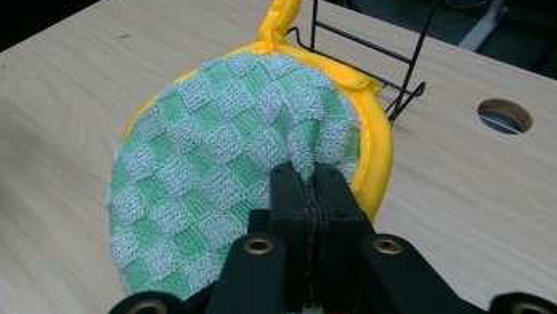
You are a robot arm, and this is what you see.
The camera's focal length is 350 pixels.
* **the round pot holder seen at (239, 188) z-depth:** 12.2 cm
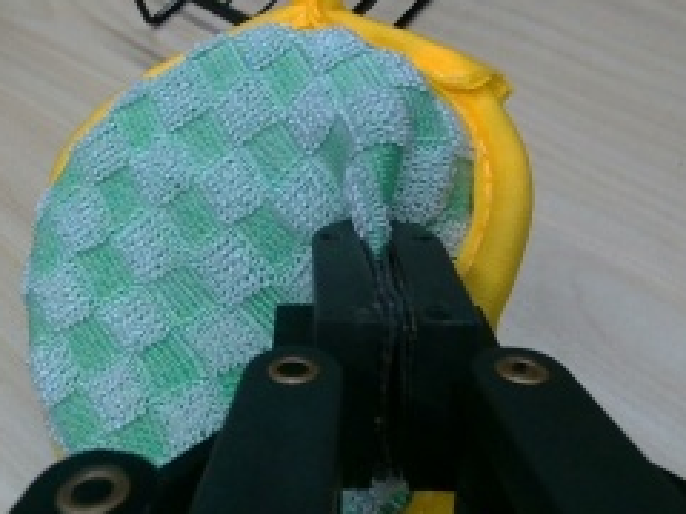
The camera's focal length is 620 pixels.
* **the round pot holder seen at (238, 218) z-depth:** 12.4 cm
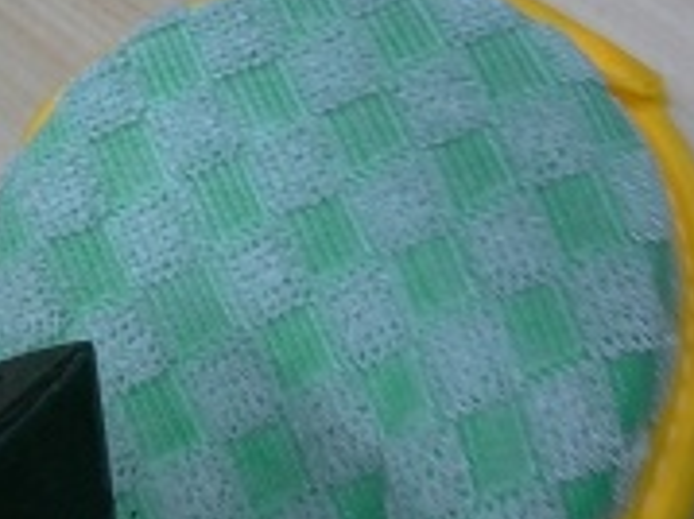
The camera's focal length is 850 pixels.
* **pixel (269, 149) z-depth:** 12.0 cm
